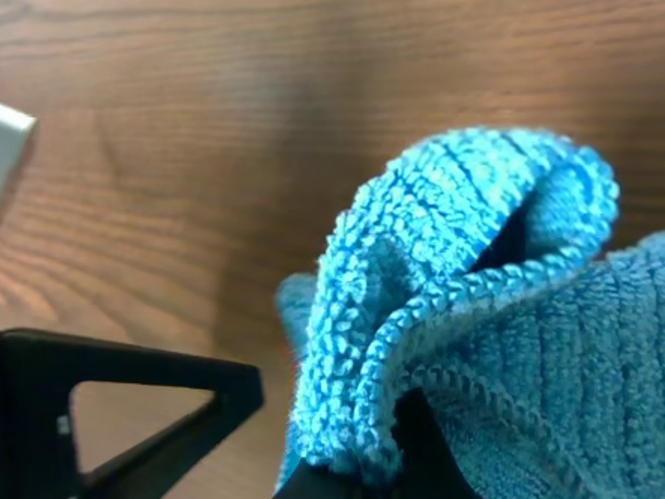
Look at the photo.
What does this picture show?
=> A crumpled, textured blue cloth is at a black gripper, above a brown wood-grain surface.
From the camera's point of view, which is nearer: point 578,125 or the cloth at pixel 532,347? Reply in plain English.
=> The cloth at pixel 532,347 sits closer.
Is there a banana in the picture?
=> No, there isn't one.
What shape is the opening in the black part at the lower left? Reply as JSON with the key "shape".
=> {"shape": "triangle"}
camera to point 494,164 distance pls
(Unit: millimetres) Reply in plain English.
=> Roughly 89 mm.
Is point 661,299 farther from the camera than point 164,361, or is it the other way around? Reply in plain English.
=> Point 164,361 lies farther out.
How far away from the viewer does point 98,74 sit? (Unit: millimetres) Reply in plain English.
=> The camera is 360 mm from point 98,74.
